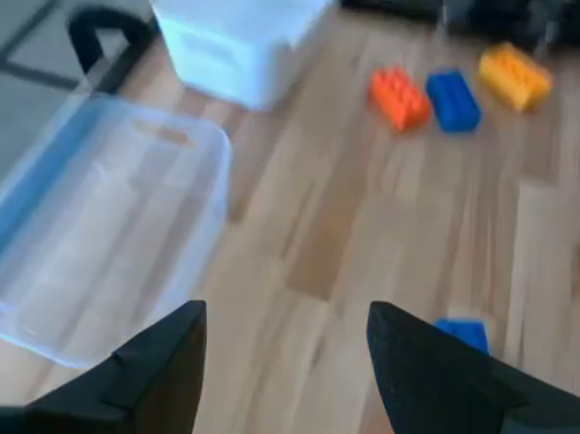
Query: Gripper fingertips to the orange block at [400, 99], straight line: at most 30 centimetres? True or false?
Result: False.
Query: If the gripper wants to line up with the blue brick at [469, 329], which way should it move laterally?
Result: Right.
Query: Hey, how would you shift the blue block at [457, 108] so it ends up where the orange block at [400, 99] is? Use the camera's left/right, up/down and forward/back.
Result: 5.1 centimetres left / 1.2 centimetres up / 0.9 centimetres forward.
